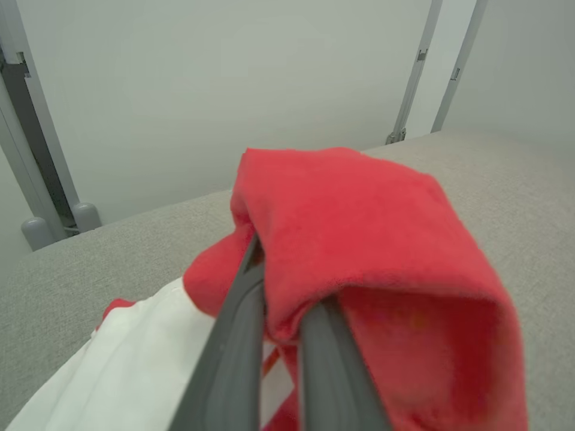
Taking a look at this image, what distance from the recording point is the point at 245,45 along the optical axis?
1.918 feet

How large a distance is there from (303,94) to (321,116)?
4.27 inches

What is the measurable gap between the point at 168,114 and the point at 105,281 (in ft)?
1.32

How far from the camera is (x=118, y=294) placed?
244 millimetres

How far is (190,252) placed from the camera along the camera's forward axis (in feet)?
0.95

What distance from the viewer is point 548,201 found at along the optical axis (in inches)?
17.64

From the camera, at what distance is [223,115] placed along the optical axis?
2.094 feet

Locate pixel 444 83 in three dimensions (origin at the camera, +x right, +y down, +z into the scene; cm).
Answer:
(54.3, -45.7, 99.9)

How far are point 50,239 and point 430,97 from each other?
1.20 meters

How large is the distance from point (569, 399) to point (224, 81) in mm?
662

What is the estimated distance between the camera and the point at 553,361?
0.22m

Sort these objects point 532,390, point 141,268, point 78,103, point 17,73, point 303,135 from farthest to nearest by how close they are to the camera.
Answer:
point 303,135 → point 78,103 → point 17,73 → point 141,268 → point 532,390

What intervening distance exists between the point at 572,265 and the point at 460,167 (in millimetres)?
240

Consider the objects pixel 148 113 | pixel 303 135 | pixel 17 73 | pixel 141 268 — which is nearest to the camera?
pixel 141 268

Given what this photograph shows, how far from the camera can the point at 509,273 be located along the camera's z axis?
29.5 centimetres

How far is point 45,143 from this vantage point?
454 millimetres

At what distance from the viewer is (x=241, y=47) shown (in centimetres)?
58.2

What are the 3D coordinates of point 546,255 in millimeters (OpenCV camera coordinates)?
(299, 46, 330)

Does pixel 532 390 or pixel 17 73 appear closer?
pixel 532 390

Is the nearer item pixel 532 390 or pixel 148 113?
pixel 532 390

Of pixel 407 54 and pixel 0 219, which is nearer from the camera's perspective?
pixel 0 219

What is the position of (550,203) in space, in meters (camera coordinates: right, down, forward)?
(0.408, -0.018, 0.442)

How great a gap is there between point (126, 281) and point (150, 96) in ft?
1.29
